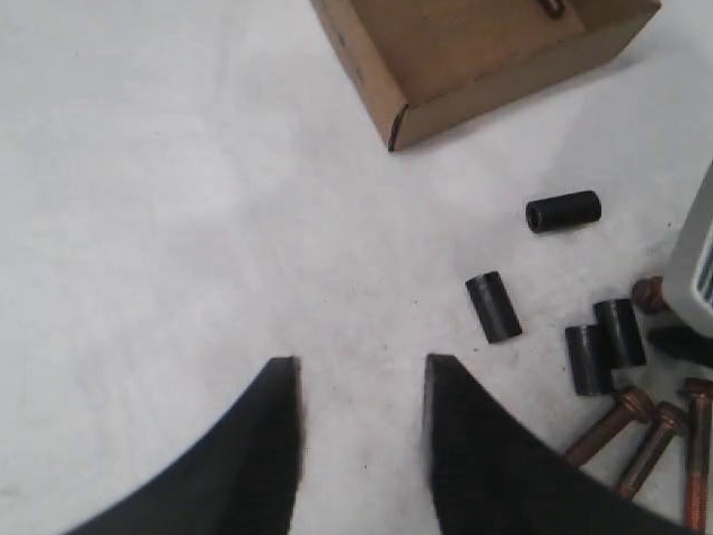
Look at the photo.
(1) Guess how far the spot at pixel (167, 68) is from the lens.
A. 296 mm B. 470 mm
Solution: A
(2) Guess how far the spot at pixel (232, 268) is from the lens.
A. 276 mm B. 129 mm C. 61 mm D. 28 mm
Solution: A
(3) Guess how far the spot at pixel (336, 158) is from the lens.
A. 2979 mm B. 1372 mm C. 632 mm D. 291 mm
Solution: D
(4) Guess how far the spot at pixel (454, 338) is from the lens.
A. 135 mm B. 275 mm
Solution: B
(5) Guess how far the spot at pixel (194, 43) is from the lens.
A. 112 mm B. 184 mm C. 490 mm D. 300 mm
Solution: D
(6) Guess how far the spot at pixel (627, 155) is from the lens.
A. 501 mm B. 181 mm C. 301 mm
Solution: C
